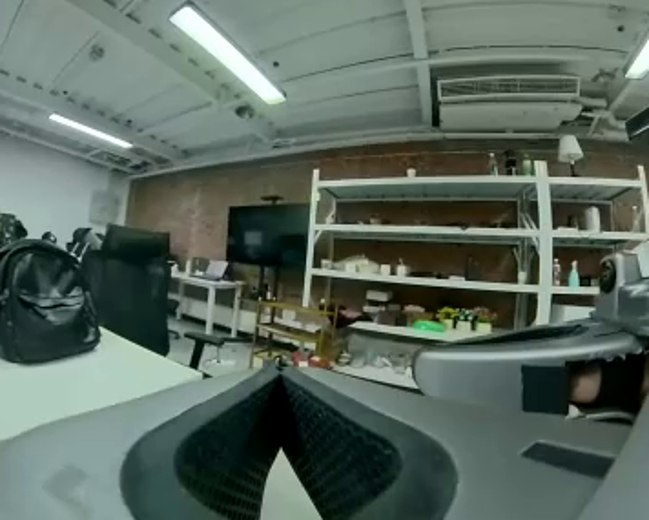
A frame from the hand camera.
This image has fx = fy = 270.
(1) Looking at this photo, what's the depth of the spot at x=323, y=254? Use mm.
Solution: 3151 mm.
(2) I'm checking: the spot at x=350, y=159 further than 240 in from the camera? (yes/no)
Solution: no
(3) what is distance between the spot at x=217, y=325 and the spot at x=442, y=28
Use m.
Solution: 4.114 m or so.
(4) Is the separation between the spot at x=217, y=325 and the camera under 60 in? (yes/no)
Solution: no
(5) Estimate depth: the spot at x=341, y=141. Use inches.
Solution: About 125.6 in.
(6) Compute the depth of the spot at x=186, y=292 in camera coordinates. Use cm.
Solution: Its depth is about 391.9 cm.
